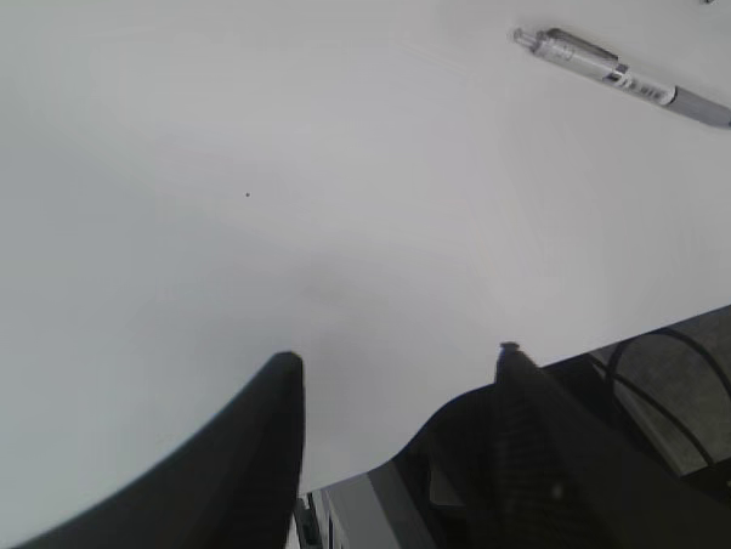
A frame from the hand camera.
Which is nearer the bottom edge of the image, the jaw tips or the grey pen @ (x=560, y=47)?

The jaw tips.

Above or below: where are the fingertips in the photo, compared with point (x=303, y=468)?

Above.

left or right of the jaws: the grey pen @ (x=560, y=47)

Right.

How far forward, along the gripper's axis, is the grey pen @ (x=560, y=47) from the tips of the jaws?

Around 21.4 cm.

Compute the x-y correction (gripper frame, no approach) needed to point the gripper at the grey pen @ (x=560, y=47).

Right by 8.2 cm, up by 5.3 cm.

